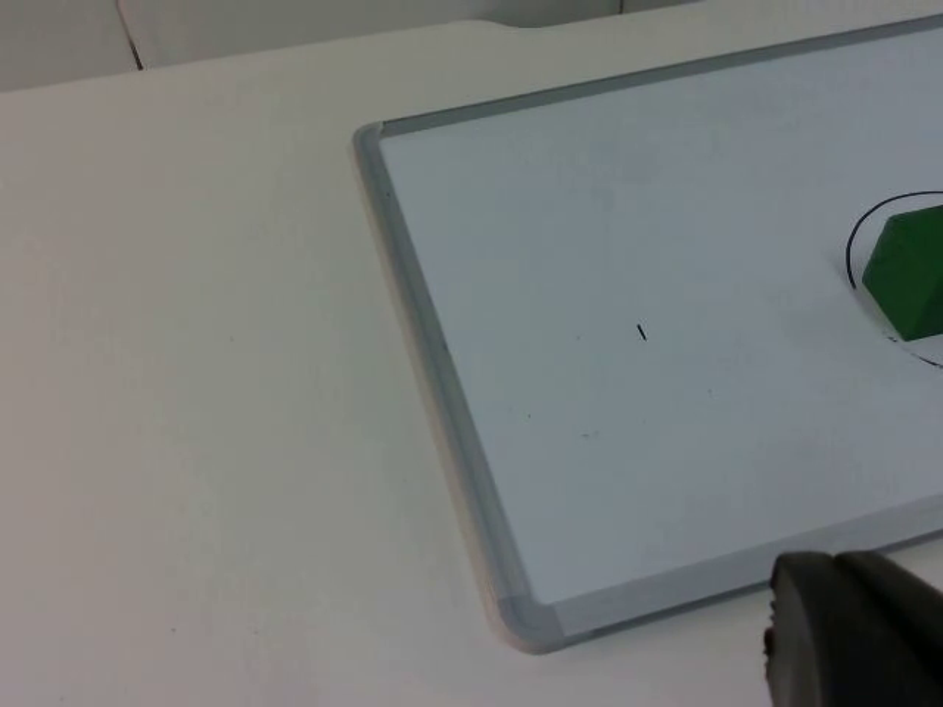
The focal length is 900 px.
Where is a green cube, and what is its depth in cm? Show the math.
Pixel: (905, 265)
Edges: (903, 214), (903, 338)
Span in the image = 338 - 214 = 124 px
True span: about 6.7 cm
Depth = focal length * true span / span in the image = 900 * 6.7 / 124 = 48.6 cm
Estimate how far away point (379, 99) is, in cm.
66.0
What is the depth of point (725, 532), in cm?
42.5
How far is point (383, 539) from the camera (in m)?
0.428
